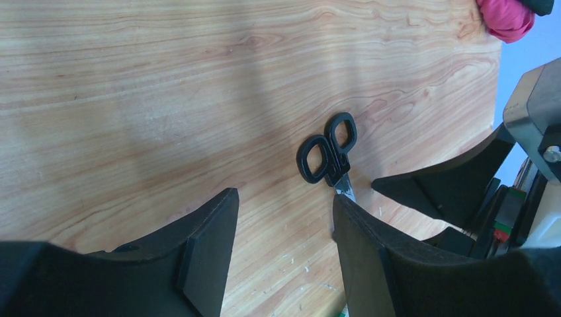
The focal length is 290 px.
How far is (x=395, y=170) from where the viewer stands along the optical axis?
0.965 ft

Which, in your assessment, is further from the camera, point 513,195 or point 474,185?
point 474,185

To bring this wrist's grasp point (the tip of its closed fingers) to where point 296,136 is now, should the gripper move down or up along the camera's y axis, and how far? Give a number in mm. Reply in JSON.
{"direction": "up", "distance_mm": 36}

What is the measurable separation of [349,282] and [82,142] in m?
0.12

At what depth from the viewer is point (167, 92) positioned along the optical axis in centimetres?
13.4

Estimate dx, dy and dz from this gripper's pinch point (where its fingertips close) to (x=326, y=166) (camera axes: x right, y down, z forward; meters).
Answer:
(0.031, -0.015, 0.065)

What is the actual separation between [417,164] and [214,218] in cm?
28.3

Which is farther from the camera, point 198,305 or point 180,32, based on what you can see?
point 180,32

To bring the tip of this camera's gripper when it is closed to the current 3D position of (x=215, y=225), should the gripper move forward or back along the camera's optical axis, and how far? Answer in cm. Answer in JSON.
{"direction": "back", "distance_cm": 4.5}

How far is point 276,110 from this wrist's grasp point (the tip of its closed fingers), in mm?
58

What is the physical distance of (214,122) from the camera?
0.15 metres

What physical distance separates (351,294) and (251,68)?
0.409ft

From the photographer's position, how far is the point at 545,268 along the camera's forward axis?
1.29 inches

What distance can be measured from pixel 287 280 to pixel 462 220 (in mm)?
140

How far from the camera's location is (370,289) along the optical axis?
0.271 ft

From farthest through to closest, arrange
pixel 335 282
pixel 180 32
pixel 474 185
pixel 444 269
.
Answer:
pixel 335 282
pixel 474 185
pixel 180 32
pixel 444 269

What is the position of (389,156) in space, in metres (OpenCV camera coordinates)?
(0.103, -0.005, 0.281)

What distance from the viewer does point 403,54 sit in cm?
26.5

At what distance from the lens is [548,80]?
0.11 meters

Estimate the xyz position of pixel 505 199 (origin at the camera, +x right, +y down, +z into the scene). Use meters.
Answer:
(0.111, 0.019, 0.142)

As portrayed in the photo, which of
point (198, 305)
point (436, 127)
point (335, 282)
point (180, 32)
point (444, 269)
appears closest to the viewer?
point (444, 269)

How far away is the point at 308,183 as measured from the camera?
0.21 meters

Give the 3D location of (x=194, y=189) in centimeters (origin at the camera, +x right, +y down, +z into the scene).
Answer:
(-4.8, 1.5, 15.2)

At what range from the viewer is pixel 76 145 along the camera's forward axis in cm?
11.5

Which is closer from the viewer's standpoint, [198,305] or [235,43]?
[198,305]

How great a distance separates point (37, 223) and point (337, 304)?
0.24m

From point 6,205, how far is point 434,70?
14.05 inches
